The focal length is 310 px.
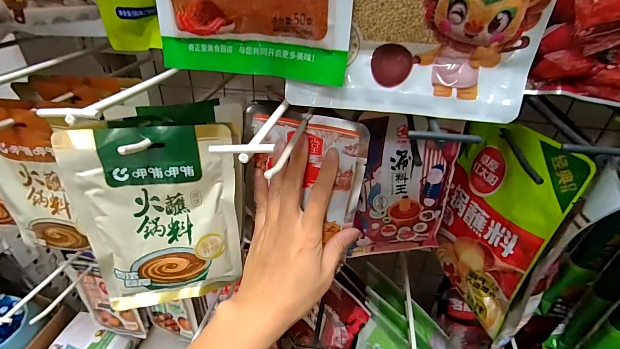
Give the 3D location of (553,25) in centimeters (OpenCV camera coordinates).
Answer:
(17.8, -10.9, 23.1)

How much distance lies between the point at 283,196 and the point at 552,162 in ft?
0.746

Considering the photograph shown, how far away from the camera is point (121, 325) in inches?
22.08

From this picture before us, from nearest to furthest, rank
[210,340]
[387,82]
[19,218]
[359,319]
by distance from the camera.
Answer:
1. [387,82]
2. [210,340]
3. [19,218]
4. [359,319]

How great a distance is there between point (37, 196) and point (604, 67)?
0.508 metres

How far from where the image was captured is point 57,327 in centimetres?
61.5

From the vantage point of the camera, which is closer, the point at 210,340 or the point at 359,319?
the point at 210,340

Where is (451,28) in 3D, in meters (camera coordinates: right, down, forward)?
(0.086, -0.088, 0.191)

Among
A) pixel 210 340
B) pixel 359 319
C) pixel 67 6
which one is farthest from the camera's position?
pixel 359 319

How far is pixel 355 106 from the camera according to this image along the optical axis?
0.231 m

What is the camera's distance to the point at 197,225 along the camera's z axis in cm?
29.0

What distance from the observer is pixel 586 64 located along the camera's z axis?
237 millimetres

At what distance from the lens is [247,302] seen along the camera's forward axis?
0.270m

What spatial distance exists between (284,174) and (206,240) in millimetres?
95

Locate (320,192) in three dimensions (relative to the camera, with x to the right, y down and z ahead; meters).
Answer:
(0.010, 0.017, 0.290)

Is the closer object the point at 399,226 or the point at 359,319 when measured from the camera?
the point at 399,226

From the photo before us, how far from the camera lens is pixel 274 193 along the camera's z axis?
0.313 meters

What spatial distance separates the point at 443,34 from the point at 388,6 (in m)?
0.038

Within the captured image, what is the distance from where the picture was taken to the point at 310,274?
285mm

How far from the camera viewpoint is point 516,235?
0.936ft

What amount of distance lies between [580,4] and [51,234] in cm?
50.5

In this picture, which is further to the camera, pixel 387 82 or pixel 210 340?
pixel 210 340

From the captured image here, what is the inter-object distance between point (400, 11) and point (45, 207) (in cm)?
37.0
